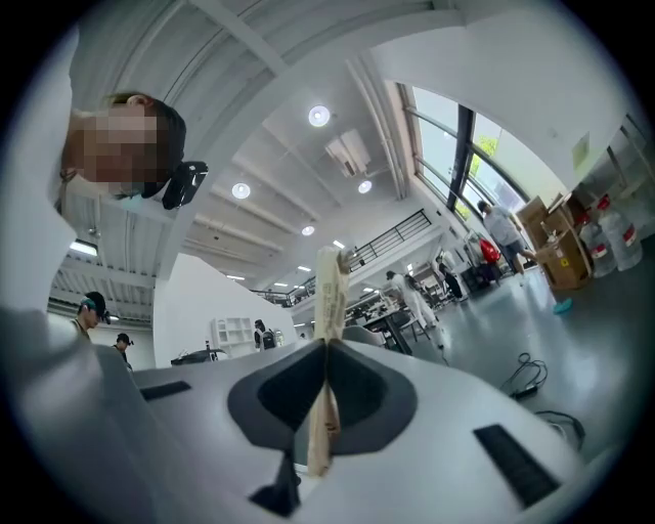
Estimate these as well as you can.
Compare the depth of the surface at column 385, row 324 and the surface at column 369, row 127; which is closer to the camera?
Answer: The surface at column 385, row 324.
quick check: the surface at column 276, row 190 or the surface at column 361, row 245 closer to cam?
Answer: The surface at column 276, row 190.
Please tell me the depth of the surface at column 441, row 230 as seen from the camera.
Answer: Approximately 16.3ft.
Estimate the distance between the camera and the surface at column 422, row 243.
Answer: Approximately 17.5ft.
